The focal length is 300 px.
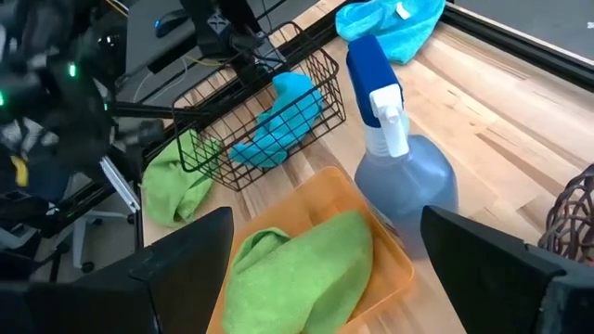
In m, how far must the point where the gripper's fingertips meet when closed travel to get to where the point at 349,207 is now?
0.344

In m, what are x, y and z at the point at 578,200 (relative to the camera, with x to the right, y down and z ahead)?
(0.246, 0.029, 0.267)

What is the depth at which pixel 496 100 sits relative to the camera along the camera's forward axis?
0.445m

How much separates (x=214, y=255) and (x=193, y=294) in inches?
0.56

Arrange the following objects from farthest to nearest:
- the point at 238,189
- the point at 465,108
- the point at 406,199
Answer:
the point at 238,189
the point at 465,108
the point at 406,199

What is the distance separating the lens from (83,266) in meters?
1.962

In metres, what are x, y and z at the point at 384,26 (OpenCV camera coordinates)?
(0.160, -0.280, 0.591)

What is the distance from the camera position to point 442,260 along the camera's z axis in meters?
0.094

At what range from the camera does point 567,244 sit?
0.276 metres

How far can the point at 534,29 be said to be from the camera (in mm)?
1550

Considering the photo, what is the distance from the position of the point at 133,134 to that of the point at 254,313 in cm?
32.8

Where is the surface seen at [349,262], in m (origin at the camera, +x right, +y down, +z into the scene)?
(0.053, 0.107, 0.347)

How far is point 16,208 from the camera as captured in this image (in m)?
0.684

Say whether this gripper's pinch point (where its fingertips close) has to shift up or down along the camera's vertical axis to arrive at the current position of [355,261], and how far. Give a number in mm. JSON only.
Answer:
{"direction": "down", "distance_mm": 89}

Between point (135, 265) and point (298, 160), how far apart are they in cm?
48.3

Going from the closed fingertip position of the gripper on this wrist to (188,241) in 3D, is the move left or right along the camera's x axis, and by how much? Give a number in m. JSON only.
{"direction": "left", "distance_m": 0.040}

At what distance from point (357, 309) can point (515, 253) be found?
32.9cm

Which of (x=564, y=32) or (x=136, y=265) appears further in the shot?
(x=564, y=32)

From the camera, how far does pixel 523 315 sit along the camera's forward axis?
64mm

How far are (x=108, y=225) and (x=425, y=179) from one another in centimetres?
243.2

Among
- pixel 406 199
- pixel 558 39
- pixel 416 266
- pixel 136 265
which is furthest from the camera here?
pixel 558 39

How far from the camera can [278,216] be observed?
1.482 ft

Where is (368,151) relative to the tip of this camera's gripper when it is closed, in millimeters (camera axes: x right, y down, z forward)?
(52, -35, 178)

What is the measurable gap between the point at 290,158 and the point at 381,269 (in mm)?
261

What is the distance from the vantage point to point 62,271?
6.831ft

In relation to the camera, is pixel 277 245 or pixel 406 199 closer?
pixel 406 199

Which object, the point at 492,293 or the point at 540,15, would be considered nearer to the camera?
the point at 492,293
